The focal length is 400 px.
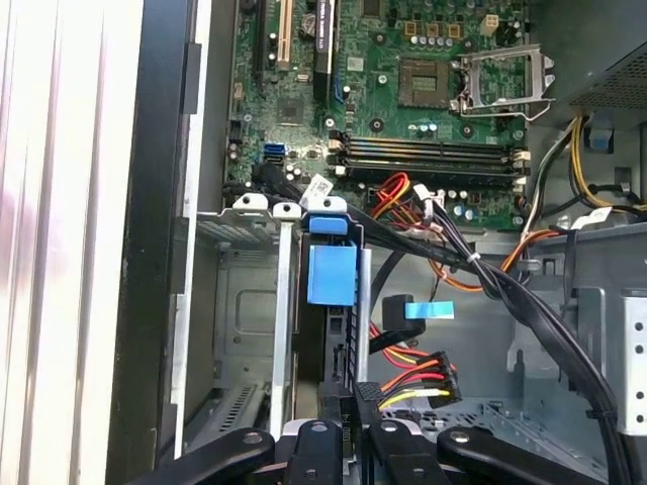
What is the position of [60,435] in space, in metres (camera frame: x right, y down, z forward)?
(-0.212, 0.154, 0.322)

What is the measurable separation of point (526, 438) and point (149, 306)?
0.871ft

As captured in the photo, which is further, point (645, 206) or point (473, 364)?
point (473, 364)

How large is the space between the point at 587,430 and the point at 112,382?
0.27m

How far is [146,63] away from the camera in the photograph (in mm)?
165

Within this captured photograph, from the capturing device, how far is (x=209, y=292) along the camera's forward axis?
0.993ft

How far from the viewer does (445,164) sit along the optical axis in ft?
1.06

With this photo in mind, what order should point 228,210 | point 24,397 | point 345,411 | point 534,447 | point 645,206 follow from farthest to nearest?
point 24,397
point 645,206
point 534,447
point 228,210
point 345,411

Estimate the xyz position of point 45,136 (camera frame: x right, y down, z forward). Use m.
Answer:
(-0.234, -0.094, 0.338)

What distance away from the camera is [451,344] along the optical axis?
0.34 m

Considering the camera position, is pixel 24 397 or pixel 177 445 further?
pixel 24 397

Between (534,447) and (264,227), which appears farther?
(534,447)

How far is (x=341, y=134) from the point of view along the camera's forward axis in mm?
310

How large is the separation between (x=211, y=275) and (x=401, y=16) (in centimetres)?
26.7

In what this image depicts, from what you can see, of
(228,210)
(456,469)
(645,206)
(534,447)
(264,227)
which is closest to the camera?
(456,469)

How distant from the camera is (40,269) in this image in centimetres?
33.2

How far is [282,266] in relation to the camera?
0.18 metres

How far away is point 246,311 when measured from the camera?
32.8 cm

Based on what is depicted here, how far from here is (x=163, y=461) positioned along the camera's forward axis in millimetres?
160

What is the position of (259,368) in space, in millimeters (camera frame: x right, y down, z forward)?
(-50, 98, 325)

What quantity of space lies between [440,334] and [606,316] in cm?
12.7

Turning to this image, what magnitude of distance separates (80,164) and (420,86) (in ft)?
0.96

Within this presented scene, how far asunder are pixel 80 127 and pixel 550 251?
0.39 metres
